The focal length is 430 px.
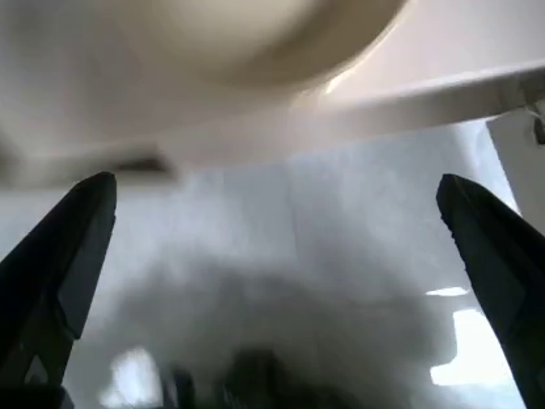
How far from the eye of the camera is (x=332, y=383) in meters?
0.729

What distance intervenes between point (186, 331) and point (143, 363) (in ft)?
0.353

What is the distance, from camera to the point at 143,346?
0.760m

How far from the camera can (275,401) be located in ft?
2.355

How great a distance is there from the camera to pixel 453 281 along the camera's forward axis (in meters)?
0.680

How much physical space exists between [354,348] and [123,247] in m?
0.427

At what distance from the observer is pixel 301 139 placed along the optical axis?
24.24 inches

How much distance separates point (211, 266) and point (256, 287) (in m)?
0.083

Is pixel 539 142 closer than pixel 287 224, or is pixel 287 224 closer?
pixel 539 142

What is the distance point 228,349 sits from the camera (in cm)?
73.9

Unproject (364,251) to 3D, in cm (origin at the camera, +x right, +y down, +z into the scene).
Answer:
(14.4, 7.3, 68.5)

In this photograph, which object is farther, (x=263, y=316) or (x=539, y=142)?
(x=263, y=316)

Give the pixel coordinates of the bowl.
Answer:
(250, 15)

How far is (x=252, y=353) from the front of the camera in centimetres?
73.4

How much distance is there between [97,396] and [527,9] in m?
0.859

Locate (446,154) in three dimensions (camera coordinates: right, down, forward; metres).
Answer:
(0.255, -0.074, 0.644)

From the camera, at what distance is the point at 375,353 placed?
71.4 centimetres
